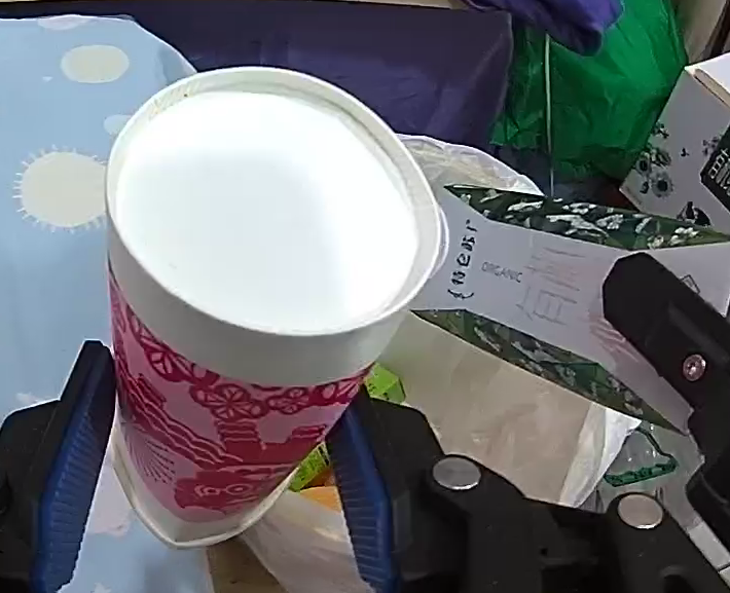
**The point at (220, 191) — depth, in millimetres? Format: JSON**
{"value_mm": 86}

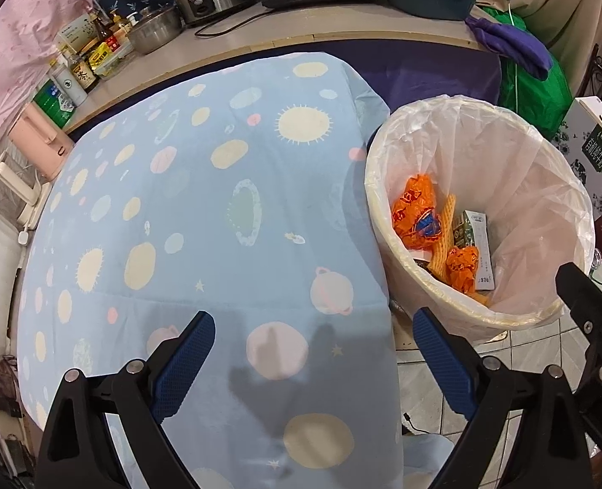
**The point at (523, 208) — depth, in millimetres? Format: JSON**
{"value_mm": 240}

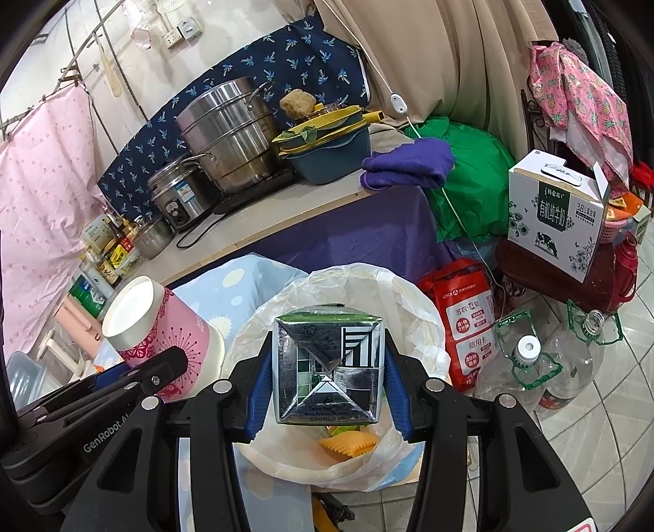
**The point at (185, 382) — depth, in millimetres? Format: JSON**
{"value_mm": 128}

